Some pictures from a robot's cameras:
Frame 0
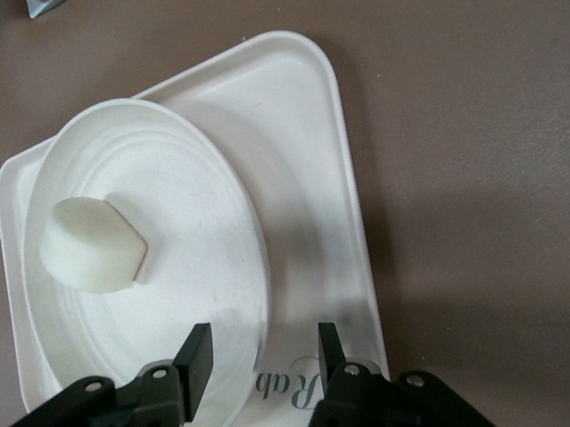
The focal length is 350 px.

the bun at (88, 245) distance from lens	19.1 centimeters.
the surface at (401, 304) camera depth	15.1 centimeters.
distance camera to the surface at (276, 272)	17.7 centimeters.
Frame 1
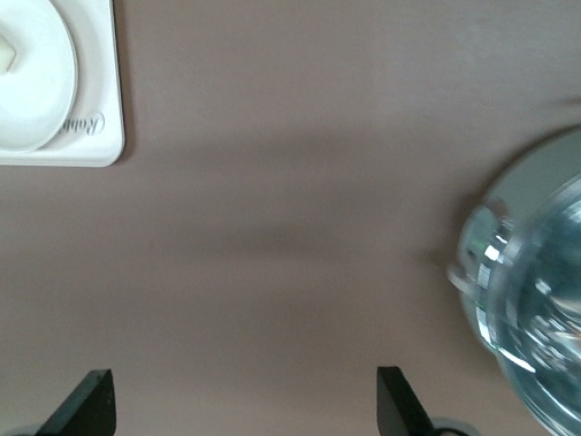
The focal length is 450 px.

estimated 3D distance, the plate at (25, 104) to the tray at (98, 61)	11.8 centimeters.
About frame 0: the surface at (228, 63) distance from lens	17.5 centimeters.
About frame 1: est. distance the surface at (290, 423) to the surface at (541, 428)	27.6 centimeters.
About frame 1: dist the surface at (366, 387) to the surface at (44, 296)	44.1 centimeters.
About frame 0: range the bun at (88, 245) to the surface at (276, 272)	10.7 centimeters.
